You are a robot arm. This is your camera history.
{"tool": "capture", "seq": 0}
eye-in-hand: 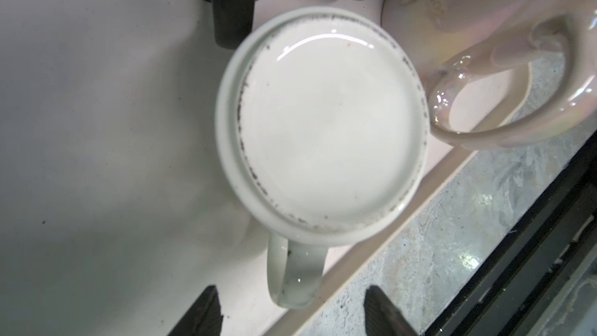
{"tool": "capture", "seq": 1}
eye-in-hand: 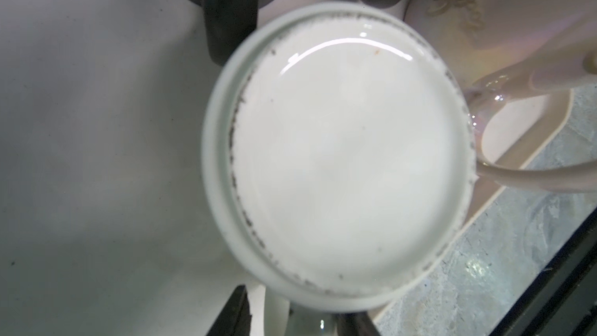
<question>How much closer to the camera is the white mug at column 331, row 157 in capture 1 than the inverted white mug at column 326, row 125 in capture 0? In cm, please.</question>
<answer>2.1</answer>
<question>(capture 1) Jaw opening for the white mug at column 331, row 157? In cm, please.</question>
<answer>7.6</answer>
